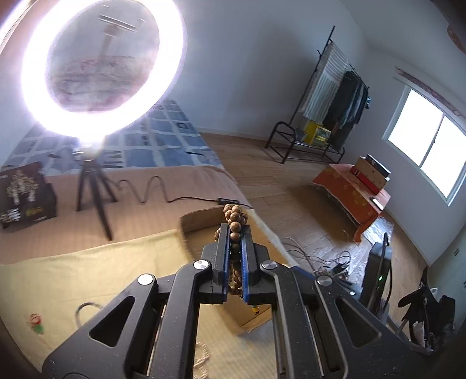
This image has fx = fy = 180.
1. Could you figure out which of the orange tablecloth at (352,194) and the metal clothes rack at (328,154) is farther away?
The metal clothes rack is the more distant one.
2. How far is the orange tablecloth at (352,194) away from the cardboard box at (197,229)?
Around 142.5 centimetres.
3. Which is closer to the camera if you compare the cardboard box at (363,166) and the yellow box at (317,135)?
It looks like the cardboard box is nearer.
